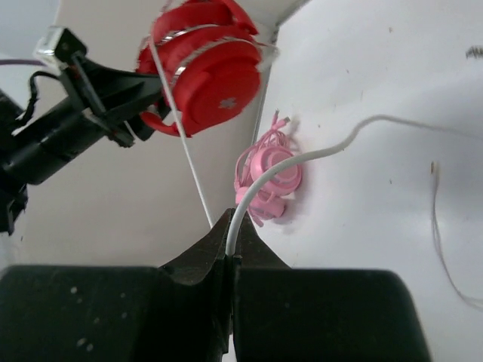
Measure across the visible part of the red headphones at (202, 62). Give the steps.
Actual size ≈ 8.4 cm
Edges: (167, 75), (258, 44)
Size in the image = √((258 − 167)² + (75 − 44)²) = 96 px
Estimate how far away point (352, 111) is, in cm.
50.8
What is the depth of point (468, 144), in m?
0.329
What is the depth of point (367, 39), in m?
0.515
